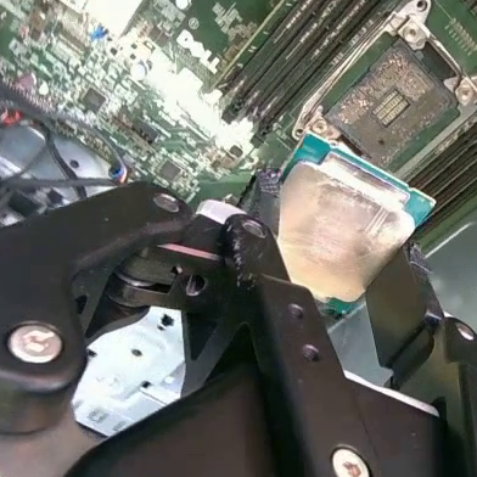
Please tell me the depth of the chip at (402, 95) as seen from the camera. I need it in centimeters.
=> Looks like 27.1 centimeters.
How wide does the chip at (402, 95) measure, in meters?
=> I'd put it at 0.058 meters.
